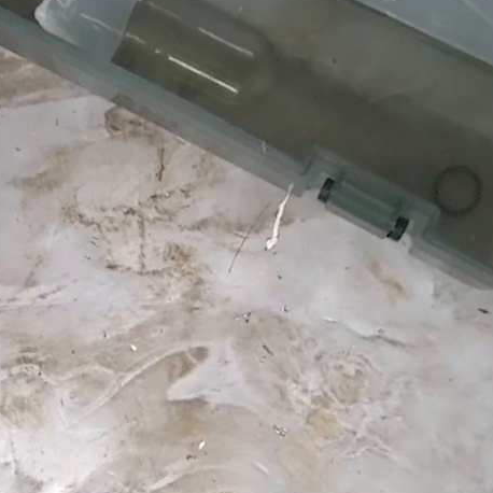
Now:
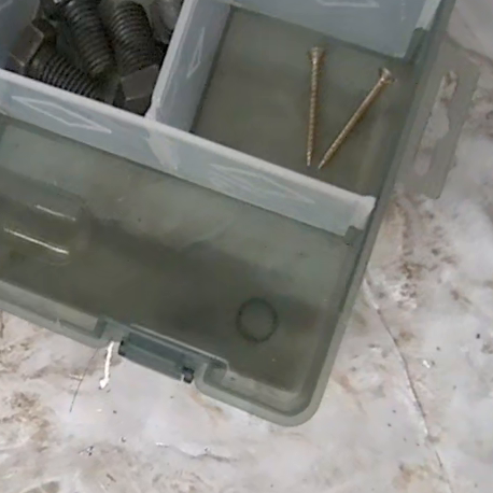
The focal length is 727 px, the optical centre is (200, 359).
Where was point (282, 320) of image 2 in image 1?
[486, 193]
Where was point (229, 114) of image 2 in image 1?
out of view
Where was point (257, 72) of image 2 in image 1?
out of view
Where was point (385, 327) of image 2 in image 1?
out of view
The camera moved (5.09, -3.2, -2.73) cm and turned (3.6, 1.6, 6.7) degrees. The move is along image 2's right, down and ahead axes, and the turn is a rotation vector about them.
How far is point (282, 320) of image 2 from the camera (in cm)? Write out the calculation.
Match in image 1: (486, 193)
Lens distortion: small, but non-square pixels can throw off triangulation
Depth ≈ 27.0 cm
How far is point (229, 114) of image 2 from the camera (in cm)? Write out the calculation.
Match in image 1: out of view, so can't triangulate
Depth ≈ 27.5 cm
